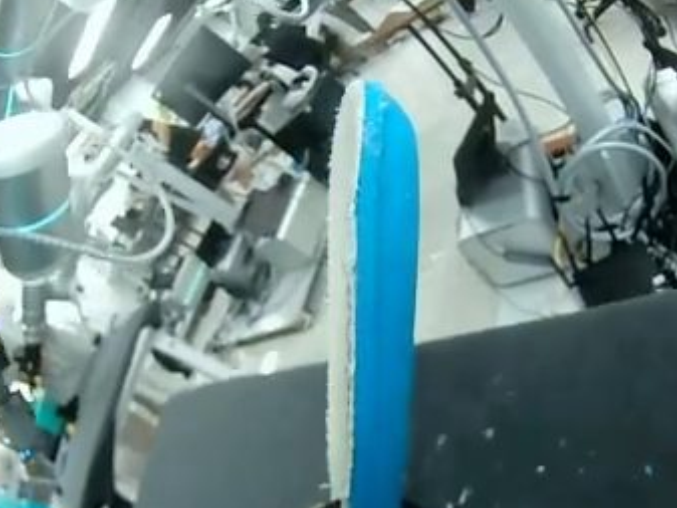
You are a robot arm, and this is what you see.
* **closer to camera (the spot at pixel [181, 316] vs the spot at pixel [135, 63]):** spot at pixel [181, 316]
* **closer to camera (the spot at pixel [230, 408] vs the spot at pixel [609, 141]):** spot at pixel [230, 408]
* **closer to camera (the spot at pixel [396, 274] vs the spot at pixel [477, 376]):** spot at pixel [396, 274]
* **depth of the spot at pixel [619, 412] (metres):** 0.153
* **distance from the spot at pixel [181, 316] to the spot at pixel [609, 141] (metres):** 3.012
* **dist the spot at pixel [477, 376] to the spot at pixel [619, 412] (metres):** 0.089
